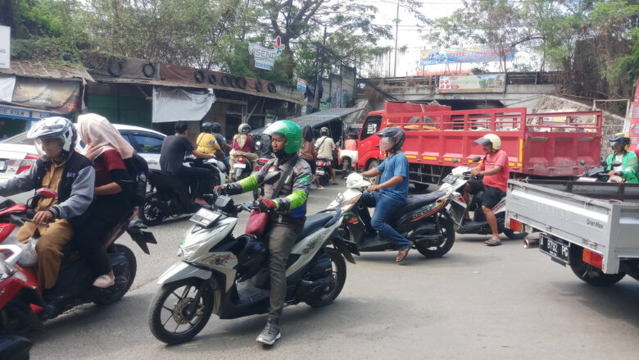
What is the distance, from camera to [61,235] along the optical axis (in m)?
3.53

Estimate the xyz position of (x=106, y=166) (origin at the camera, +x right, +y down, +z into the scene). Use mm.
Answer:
(-1689, -111, 3920)

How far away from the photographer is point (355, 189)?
599 centimetres

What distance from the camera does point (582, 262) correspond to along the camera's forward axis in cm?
461

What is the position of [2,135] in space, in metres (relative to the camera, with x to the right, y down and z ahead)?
(-8.40, -1.17, 13.09)

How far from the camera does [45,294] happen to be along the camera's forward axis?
137 inches

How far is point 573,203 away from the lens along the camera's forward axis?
4.09 m

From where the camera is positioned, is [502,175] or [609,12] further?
[609,12]

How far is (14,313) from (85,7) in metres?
15.6

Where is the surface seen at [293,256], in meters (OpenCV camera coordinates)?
(-0.21, 0.61, 3.96)

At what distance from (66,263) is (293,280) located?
1.71m

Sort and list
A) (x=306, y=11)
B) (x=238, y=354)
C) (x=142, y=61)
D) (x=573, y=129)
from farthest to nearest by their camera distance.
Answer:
(x=306, y=11) → (x=142, y=61) → (x=573, y=129) → (x=238, y=354)

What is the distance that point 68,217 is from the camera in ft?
11.3

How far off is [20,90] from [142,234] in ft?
34.5

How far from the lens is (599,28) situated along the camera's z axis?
21.9 metres

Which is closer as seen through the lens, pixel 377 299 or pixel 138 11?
pixel 377 299

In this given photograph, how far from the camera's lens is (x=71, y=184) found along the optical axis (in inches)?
145

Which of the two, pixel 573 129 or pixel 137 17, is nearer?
pixel 573 129

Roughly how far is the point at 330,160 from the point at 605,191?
8.98m

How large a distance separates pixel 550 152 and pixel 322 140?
6071 millimetres

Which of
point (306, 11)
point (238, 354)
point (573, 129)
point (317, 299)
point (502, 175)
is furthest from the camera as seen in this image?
point (306, 11)

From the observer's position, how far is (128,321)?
13.0ft

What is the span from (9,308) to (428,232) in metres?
4.57
